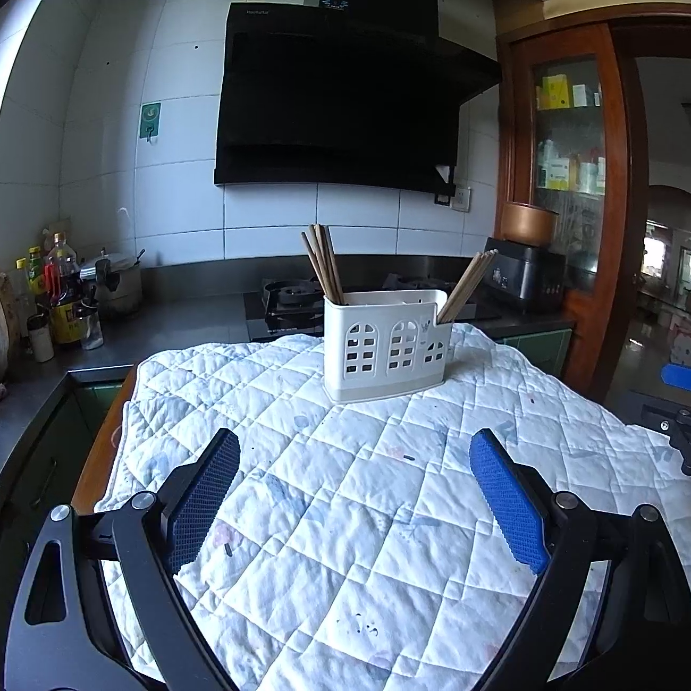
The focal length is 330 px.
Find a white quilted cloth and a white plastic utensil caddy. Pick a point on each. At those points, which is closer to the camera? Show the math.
White quilted cloth: pixel (354, 559), depth ~ 23.6 cm
White plastic utensil caddy: pixel (384, 342), depth ~ 44.7 cm
Comparison: 23.6 < 44.7
Answer: white quilted cloth
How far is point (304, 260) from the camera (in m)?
1.15
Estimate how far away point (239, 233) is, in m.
1.05
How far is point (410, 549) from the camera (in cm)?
24.4
